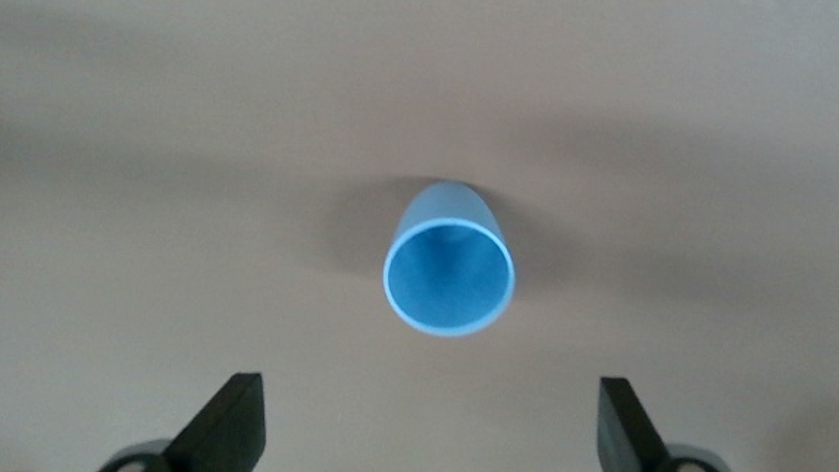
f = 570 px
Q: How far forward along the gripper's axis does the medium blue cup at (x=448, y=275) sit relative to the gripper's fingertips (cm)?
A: Close to 23.7 cm.
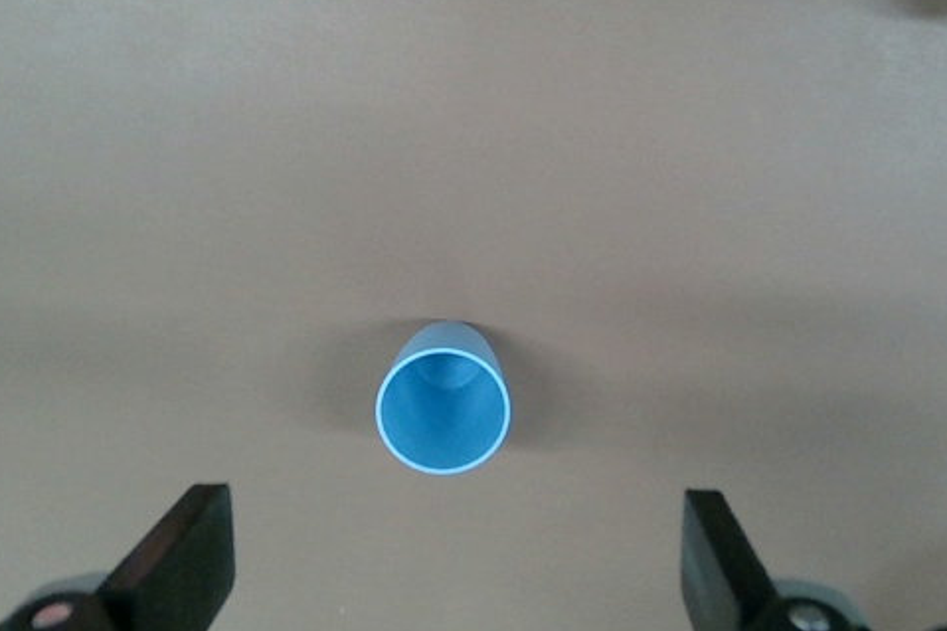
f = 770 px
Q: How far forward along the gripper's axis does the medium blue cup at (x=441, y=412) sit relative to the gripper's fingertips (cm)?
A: Close to 34.4 cm.
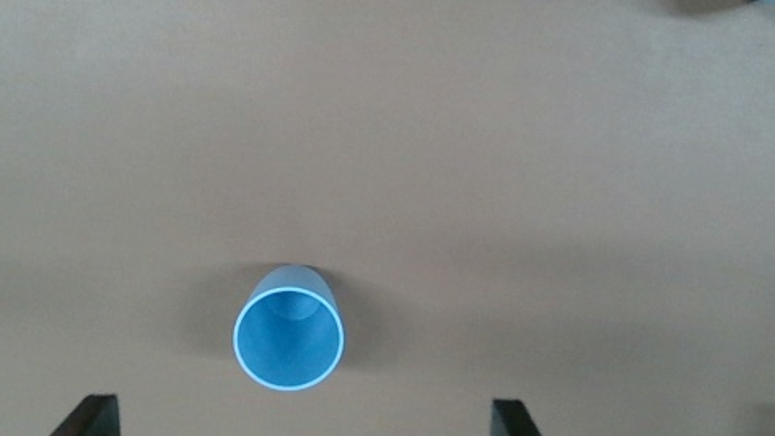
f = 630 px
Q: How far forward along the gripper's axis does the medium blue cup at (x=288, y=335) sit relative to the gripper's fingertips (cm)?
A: Close to 35.0 cm.
